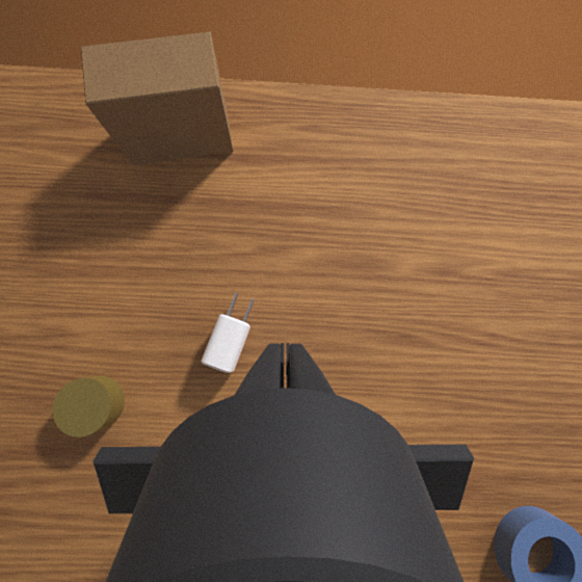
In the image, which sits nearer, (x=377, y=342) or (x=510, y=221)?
(x=377, y=342)

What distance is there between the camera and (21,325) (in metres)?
0.267

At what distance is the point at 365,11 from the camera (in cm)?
110.9

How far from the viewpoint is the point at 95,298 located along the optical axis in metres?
0.272

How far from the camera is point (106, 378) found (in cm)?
25.5

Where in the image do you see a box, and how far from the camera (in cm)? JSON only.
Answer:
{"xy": [158, 97], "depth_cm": 22.4}

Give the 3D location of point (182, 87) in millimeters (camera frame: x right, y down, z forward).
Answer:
(-68, -128, 223)

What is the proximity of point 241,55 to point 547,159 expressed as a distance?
103.3 centimetres

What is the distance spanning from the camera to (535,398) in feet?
0.890

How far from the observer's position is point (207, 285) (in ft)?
0.909

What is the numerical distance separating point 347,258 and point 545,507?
23.3 centimetres

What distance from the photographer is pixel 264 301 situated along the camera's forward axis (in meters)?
0.276

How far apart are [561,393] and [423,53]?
1.169 m

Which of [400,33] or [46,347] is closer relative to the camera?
[46,347]

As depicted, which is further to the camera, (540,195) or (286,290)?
(540,195)

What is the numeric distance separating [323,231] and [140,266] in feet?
0.485

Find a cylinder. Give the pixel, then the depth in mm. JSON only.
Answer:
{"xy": [87, 405], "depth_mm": 237}

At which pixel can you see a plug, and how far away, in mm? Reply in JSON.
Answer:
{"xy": [227, 341], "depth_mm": 242}

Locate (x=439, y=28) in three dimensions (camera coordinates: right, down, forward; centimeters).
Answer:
(46.4, -82.2, 110.8)

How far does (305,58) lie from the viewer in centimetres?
107.2
